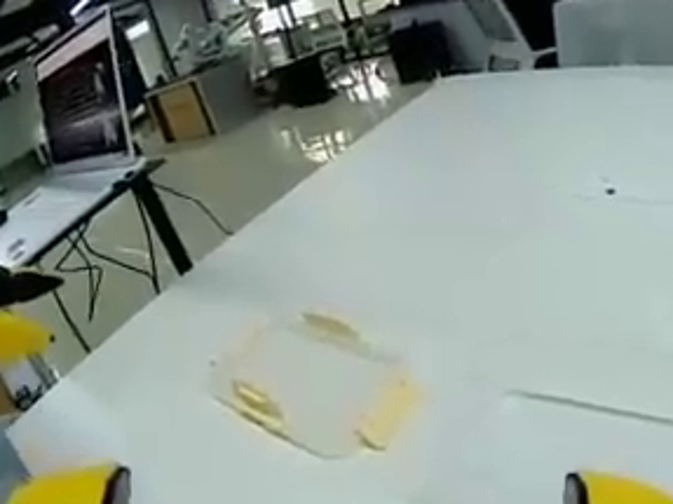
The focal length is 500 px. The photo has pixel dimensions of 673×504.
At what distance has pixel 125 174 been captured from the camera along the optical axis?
2.163 feet

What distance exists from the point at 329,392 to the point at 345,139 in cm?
320.6

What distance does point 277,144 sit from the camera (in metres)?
3.91

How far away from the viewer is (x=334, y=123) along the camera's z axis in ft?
12.90

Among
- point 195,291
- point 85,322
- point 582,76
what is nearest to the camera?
point 195,291

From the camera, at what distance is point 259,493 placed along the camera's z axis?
1.060 feet

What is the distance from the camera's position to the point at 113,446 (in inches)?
15.86

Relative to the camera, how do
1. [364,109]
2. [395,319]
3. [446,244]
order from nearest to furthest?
[395,319], [446,244], [364,109]

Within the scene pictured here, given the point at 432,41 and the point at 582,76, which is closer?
the point at 582,76

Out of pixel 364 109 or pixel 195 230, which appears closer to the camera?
pixel 195 230

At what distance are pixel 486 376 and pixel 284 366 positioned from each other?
0.18m

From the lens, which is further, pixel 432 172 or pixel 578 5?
pixel 578 5

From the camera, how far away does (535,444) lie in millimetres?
289

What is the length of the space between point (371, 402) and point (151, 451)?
20.0 cm

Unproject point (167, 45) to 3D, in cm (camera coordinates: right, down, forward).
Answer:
(-206.2, -249.8, 538.8)

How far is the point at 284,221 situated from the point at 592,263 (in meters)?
0.43

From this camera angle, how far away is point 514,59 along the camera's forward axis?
2.14 metres

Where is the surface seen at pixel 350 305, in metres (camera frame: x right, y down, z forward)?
(0.014, 0.054, 0.488)

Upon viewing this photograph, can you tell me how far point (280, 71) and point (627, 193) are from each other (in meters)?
4.76

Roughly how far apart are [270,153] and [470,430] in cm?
362.4

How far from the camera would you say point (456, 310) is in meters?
0.43

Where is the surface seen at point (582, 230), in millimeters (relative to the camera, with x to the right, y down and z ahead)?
(254, -21, 466)

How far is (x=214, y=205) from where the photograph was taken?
10.347ft
